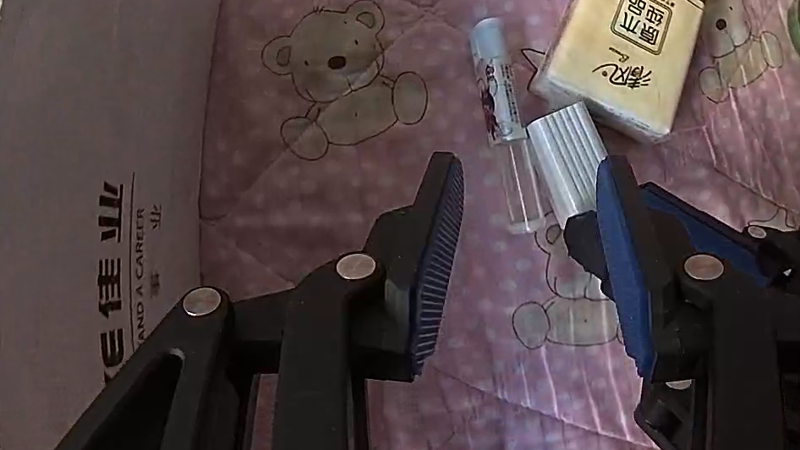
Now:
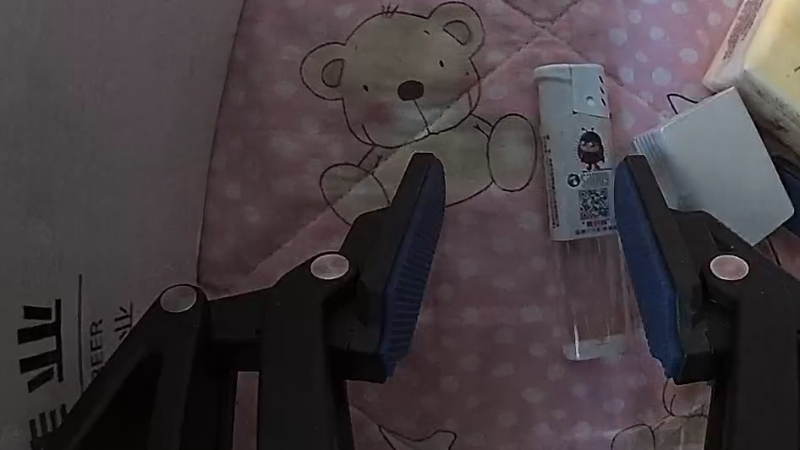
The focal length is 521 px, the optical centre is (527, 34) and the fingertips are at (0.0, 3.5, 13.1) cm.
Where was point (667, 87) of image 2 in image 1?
[519, 44]
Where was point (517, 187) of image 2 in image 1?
[414, 120]
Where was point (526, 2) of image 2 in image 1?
out of view
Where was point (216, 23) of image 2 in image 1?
[202, 31]
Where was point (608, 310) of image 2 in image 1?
[495, 207]
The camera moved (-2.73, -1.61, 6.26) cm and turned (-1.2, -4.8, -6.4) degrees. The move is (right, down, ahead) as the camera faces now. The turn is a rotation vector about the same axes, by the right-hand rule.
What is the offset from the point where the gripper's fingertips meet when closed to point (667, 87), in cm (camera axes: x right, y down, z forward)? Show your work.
In image 1: (519, 44)
Lens distortion: small
Corrected for the turn = (519, 44) rotated by (1.2, 4.8, 6.4) degrees = (562, 35)
Parallax in x = 562 - 667 = -105 px
Pixels from centre = 562 - 527 = 35 px
Depth = (focal length × move right - pixels from centre × move ahead) / parallax = (521 × (-2.73) - 35 × 6.26) / (-105) = (-1422.33 - 219.1) / (-105) = -1641.43 / (-105) = 15.6 cm
Right of the camera = (x - centre x) × depth / focal length = (667 - 527) × 15.6 / 521 = 4.2 cm
Down from the camera = (y - centre y) × depth / focal length = (87 - 34) × 15.6 / 521 = 1.6 cm
From the fingertips = (right, down, depth) - fingertips = (4.2, 1.6, 15.6) - (0.0, 3.5, 13.1) = (4.2, -1.9, 2.5) cm
If I closed now, would that point be between the fingertips? no
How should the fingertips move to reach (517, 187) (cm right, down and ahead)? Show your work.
In image 1: (414, 120)
Lens distortion: small
Corrected for the turn = (414, 120) rotated by (1.2, 4.8, 6.4) degrees = (451, 97)
Parallax in y = 97 - 187 = -90 px
Pixels from centre = 97 - 34 = 63 px
Depth = (focal length × move down - pixels from centre × move ahead) / parallax = (521 × (-1.61) - 63 × 6.26) / (-90) = (-838.81 - 394.38) / (-90) = -1233.19 / (-90) = 13.7 cm
Right of the camera ≈ -0.3 cm
Down from the camera ≈ 4.2 cm
From the fingertips = (right, down, depth) - fingertips = (-0.3, 4.2, 13.7) - (0.0, 3.5, 13.1) = (-0.3, 0.7, 0.6) cm
If I closed now, would that point be between the fingertips? yes
